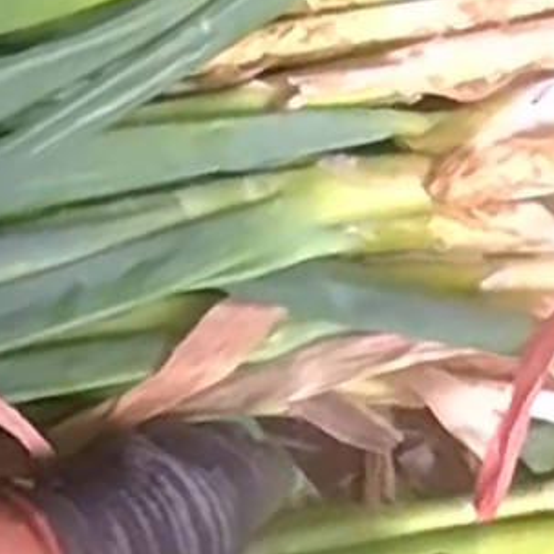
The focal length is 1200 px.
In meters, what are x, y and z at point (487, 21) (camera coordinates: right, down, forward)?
(0.087, -0.106, 0.496)

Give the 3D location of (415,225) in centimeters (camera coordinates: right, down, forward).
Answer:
(5.9, -2.2, 50.8)

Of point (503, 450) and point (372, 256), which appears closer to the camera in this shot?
point (503, 450)

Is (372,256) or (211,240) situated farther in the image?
(372,256)

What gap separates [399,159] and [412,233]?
0.03m

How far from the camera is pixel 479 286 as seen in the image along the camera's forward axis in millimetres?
532

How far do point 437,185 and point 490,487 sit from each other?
4.96 inches

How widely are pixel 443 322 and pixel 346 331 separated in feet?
0.14

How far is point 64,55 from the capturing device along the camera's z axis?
1.443ft

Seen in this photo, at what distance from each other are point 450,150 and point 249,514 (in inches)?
6.79

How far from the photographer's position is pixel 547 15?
0.49 m

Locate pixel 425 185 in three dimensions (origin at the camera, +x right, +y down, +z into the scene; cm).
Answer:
(6.1, -3.8, 49.5)

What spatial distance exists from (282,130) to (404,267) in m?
0.09

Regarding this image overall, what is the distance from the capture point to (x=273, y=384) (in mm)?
492

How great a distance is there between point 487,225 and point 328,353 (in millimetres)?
91

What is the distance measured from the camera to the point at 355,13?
1.620 ft

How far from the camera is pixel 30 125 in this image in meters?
0.44

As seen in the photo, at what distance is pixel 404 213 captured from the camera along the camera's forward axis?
0.50 meters

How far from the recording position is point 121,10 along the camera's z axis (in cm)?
44.6

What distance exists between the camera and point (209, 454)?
45.9cm
